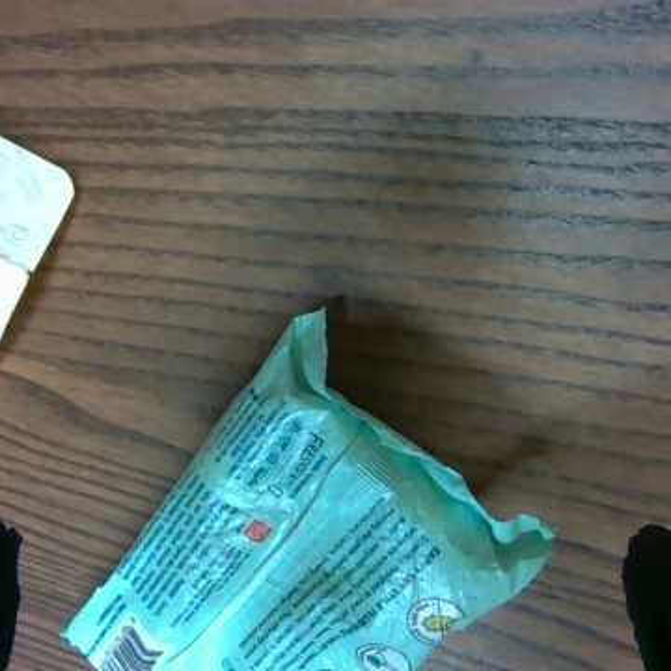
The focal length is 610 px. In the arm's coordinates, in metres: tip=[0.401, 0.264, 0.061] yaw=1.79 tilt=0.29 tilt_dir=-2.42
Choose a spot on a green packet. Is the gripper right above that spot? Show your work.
Green packet: at (319, 556)
Spot straight below the gripper: (362, 467)
Offset right in the image ≈ -0.009 m
Offset up in the image ≈ -0.022 m
Image right, in the arm's axes = (cos(yaw), sin(yaw)) = (cos(1.79), sin(1.79)) = (-0.217, 0.976)
Image up, in the arm's axes = (-sin(yaw), cos(yaw)) = (-0.976, -0.217)
Move = offset right × image right + offset up × image up = -0.009 × (-0.217, 0.976) + (-0.022) × (-0.976, -0.217) = (0.023, -0.004) m
New position = tip + move = (0.401, 0.264) + (0.023, -0.004) = (0.424, 0.260) m
Length of the move = √(0.023² + (-0.004)²) = 0.023 m
Lined up (within 0.02 m)? 0.023 ≥ 0.02, so no
